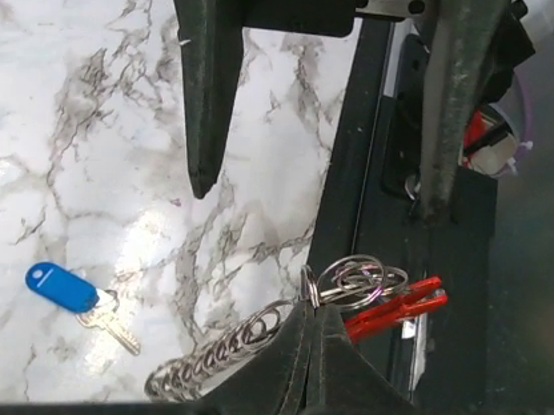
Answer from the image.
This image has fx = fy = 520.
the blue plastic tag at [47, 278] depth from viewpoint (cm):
34.3
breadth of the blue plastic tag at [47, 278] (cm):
2.1
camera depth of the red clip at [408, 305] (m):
0.168
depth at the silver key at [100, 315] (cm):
34.7
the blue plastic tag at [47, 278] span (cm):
4.9
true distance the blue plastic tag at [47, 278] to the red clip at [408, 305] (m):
0.278
